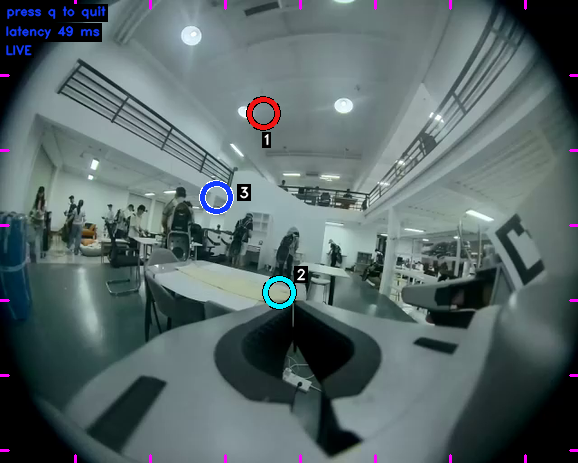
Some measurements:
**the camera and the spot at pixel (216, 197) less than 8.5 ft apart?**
no

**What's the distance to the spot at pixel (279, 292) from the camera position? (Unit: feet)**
about 2.8 ft

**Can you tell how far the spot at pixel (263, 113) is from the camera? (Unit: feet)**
about 15.3 ft

